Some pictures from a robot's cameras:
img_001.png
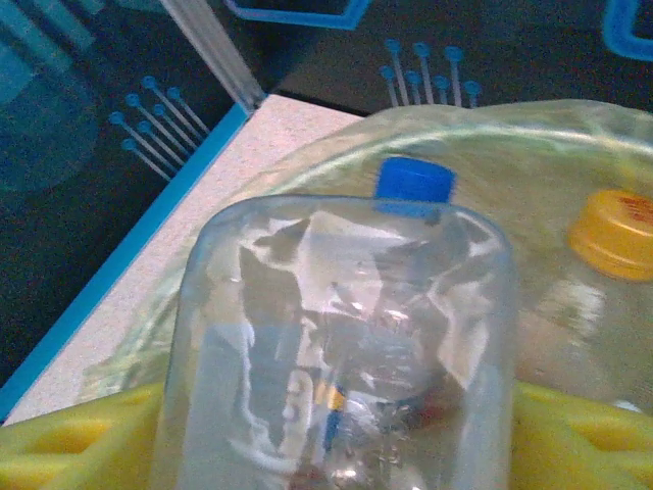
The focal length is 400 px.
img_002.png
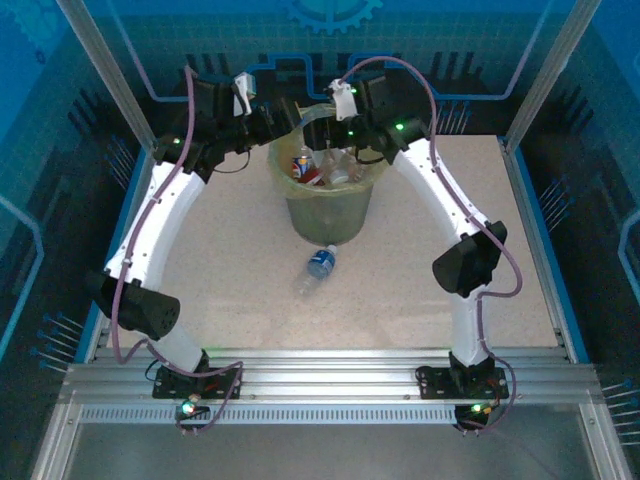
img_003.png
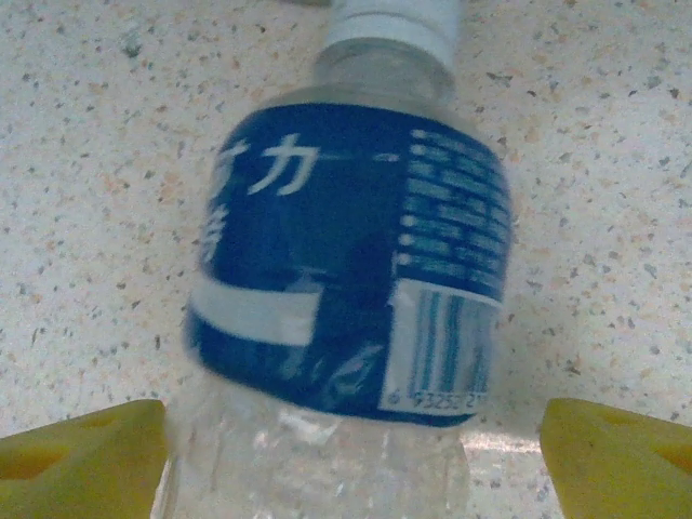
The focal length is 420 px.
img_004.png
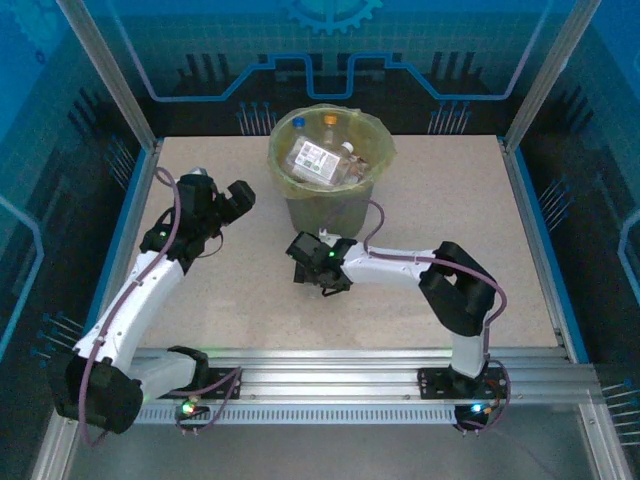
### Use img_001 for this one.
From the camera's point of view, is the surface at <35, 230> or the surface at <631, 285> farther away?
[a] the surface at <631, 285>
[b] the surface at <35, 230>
[b]

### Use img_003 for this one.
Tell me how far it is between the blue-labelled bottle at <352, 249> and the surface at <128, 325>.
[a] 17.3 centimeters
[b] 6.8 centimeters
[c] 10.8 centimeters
[c]

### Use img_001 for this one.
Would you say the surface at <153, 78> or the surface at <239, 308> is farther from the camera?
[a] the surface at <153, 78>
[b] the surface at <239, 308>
[a]

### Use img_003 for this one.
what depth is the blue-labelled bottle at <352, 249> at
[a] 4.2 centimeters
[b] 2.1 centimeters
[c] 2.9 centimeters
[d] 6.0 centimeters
[d]

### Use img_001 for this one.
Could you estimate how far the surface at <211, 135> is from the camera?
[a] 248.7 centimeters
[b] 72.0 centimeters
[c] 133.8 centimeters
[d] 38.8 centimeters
[b]

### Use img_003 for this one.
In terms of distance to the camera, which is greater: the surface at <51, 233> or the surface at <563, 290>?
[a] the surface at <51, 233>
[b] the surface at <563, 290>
[a]

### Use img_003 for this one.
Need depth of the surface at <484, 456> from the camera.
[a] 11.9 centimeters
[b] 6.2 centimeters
[a]

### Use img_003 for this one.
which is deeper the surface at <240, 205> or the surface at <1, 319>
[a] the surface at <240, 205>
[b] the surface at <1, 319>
[b]

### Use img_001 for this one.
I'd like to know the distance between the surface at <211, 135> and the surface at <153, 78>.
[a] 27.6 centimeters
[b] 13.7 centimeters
[b]

